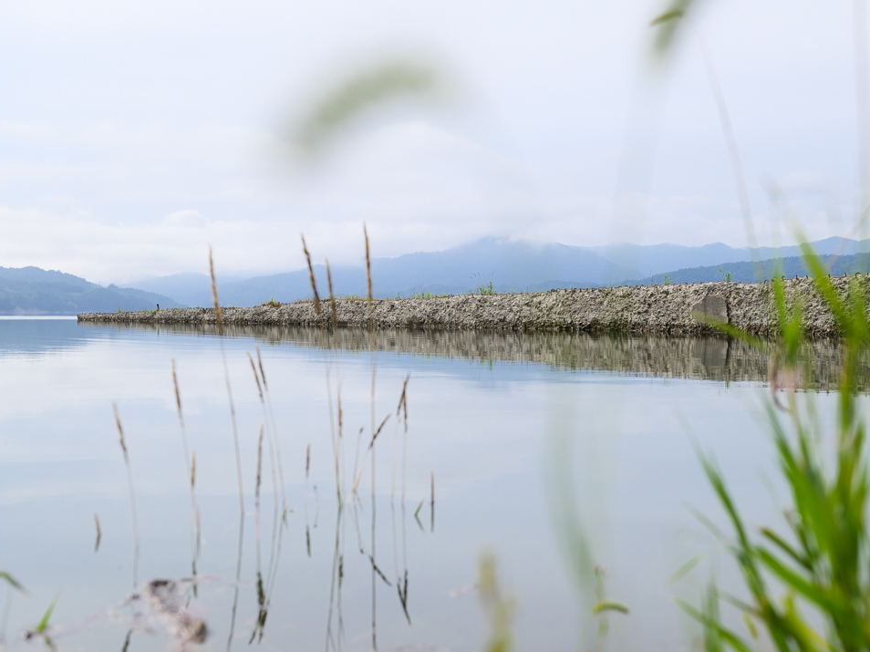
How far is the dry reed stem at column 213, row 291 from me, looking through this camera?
Roughly 2.1m.

